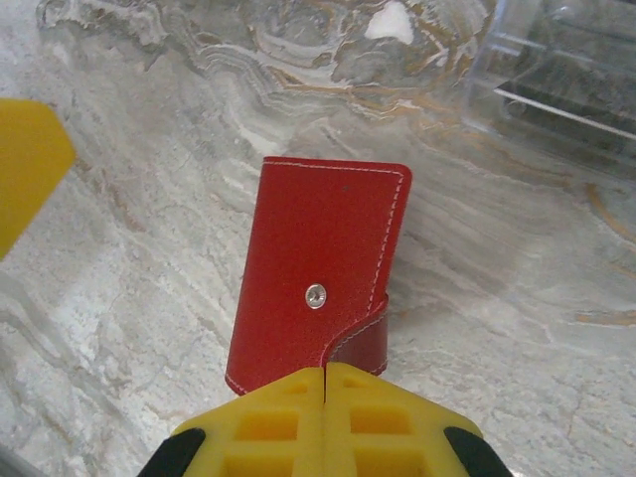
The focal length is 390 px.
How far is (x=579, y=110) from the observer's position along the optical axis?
146 mm

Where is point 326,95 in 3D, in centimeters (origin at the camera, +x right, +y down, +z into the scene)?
(0.3, -6.6, 18.0)

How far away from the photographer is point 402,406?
0.07m

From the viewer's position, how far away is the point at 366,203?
0.444ft

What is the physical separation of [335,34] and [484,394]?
0.558 feet

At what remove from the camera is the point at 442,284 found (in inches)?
6.40

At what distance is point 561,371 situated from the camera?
0.15m

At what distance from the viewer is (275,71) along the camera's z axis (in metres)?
0.19

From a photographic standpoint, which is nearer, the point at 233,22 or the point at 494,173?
the point at 494,173

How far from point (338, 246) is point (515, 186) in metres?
0.08

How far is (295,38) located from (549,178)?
12.9 cm

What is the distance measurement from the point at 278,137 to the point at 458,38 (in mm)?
89

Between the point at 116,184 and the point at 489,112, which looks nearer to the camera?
the point at 489,112

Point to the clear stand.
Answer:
(556, 79)

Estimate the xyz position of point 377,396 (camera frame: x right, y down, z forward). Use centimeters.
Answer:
(1.1, 3.0, 7.5)

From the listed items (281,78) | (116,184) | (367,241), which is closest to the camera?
(367,241)

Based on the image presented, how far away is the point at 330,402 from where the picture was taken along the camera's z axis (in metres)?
0.07

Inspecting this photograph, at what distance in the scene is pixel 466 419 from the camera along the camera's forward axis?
66 mm
